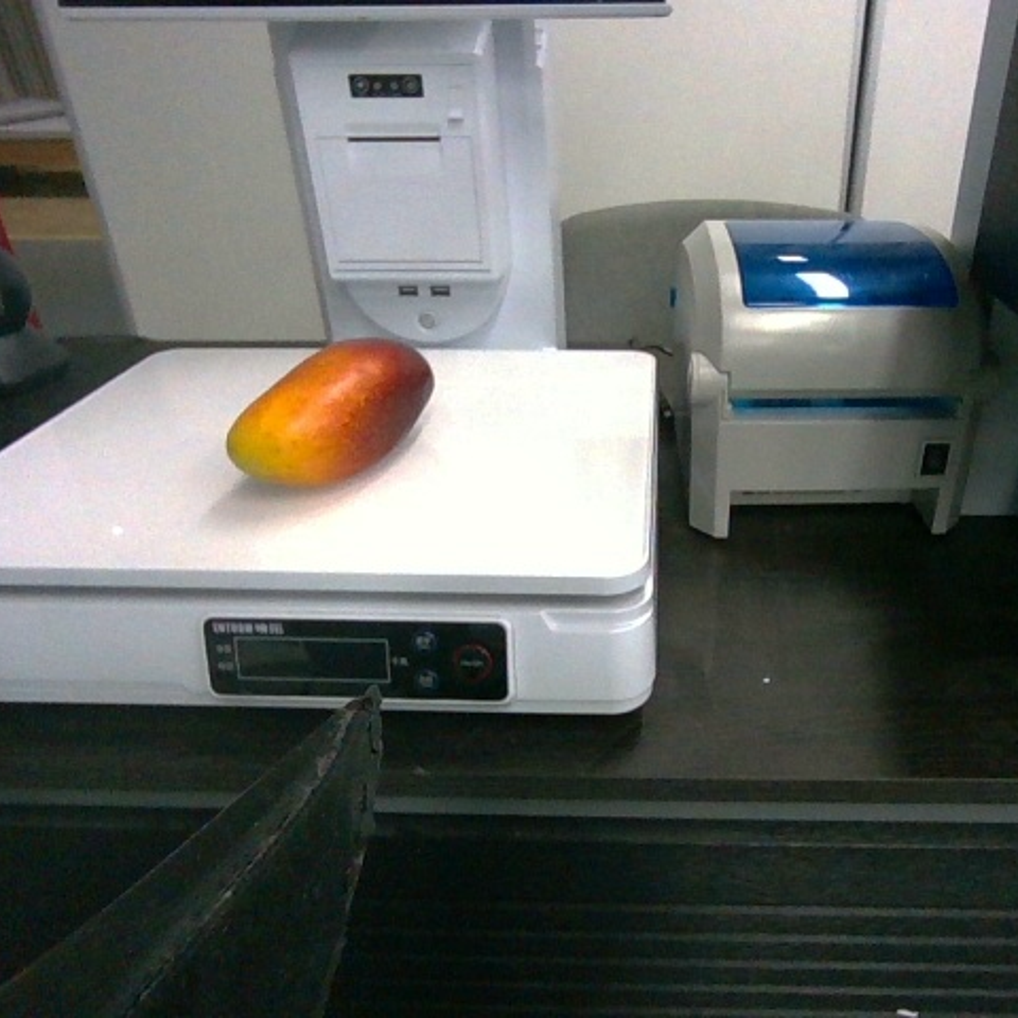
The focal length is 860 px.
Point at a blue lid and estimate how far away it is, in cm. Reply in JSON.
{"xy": [798, 264], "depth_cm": 49.6}
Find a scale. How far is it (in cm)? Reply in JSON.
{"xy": [283, 620], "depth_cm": 36.0}
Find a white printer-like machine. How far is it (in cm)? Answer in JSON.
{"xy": [821, 382], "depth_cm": 49.1}
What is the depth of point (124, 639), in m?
0.367
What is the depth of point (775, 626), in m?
0.471
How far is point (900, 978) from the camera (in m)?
0.440
